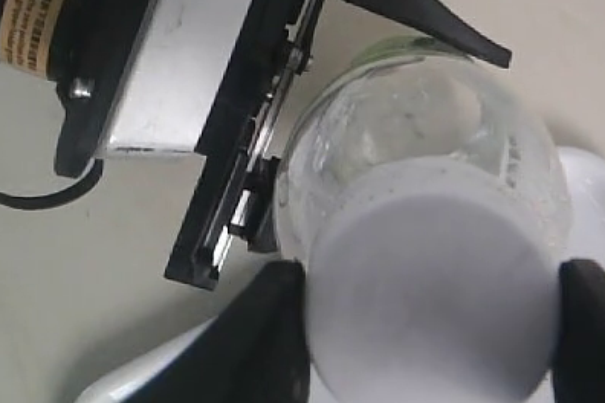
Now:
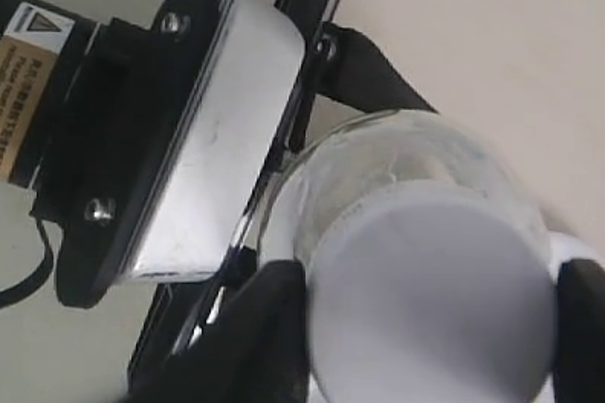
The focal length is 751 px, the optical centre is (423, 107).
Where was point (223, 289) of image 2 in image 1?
[246, 193]
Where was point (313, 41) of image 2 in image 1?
out of view
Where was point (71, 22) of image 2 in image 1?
out of view
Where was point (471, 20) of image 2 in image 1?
out of view
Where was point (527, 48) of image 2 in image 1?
out of view
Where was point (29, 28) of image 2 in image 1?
out of view
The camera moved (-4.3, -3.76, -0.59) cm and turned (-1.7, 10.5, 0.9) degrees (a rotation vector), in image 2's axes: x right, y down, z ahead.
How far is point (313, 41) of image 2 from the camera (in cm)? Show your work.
In image 1: out of view, so can't triangulate
Depth ≈ 24.4 cm
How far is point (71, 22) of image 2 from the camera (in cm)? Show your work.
In image 1: out of view, so can't triangulate
Depth ≈ 22.9 cm
